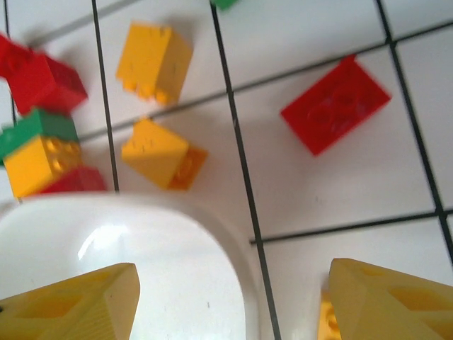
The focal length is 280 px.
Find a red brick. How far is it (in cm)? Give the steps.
Position in the image: (334, 105)
Edge pixels: (297, 136), (370, 77)
Size in the image = √((370 - 297)² + (136 - 77)²) = 94 px
Real size ≈ 4.6 cm
Distance from the camera = focal length × real size / size in the image = 280 × 4.6 / 94 = 13.7 cm
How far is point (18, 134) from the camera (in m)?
0.202
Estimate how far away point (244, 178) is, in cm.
18.0
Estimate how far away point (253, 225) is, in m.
0.176
